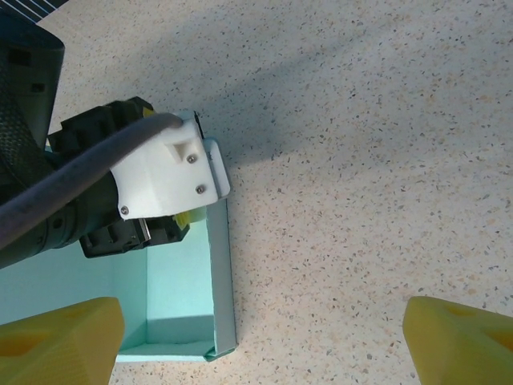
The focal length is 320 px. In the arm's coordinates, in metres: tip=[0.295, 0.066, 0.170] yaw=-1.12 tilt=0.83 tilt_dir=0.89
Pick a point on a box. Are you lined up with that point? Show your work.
Box: pixel (181, 285)
Going straight down, the gripper lands at: (353, 293)
Gap right in the image ≈ -0.161 m
Gap up in the image ≈ 0.006 m
Image right, in the arm's axes = (cos(yaw), sin(yaw)) = (cos(-1.12), sin(-1.12)) = (0.436, -0.900)
Image up, in the arm's axes = (-sin(yaw), cos(yaw)) = (0.900, 0.436)
Move = gap right * image right + gap up * image up = -0.161 * (0.436, -0.900) + 0.006 * (0.900, 0.436) = (-0.065, 0.148) m
New position = tip + move = (0.295, 0.066) + (-0.065, 0.148) = (0.230, 0.214) m
Distance to move = sqrt((-0.065)^2 + 0.148^2) = 0.162 m
Lined up (within 0.02 m)? 0.162 >= 0.02, so no
